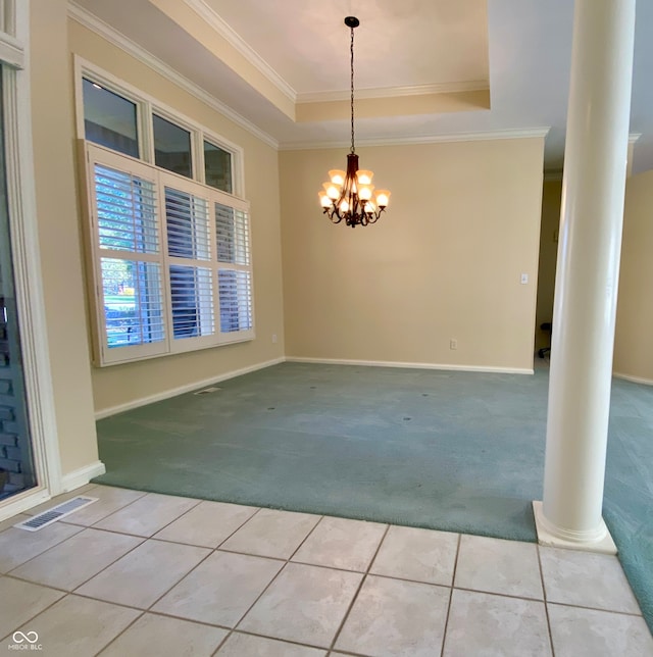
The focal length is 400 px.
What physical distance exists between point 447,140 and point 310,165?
5.93 feet

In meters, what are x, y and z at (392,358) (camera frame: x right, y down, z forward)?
(0.90, 0.41, 5.52)

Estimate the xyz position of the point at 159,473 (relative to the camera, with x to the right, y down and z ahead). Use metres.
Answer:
(-0.94, 0.82, 2.27)

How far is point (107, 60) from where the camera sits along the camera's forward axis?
312 cm

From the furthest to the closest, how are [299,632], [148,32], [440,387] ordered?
1. [440,387]
2. [148,32]
3. [299,632]

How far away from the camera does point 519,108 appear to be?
422 centimetres

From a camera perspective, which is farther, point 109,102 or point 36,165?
point 109,102

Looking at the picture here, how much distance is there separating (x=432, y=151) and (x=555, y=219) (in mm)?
2810

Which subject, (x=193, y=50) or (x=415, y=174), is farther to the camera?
(x=415, y=174)

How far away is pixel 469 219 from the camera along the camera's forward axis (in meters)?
5.10

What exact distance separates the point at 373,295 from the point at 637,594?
440 cm

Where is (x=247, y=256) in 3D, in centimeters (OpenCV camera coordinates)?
(-97, -88, 497)

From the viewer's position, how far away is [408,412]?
3393mm

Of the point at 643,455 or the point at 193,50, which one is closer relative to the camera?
the point at 643,455

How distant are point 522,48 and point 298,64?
2.04 meters

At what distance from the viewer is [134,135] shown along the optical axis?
3.47 meters

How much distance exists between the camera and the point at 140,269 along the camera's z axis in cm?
343

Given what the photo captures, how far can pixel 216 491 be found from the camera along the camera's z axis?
6.77ft

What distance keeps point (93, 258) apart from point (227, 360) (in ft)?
6.72

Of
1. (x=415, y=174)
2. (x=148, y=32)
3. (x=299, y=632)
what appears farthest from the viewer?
(x=415, y=174)

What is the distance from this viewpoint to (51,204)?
6.47 feet

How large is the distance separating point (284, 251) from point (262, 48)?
2.56 m

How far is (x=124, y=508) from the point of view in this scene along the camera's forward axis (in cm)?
192
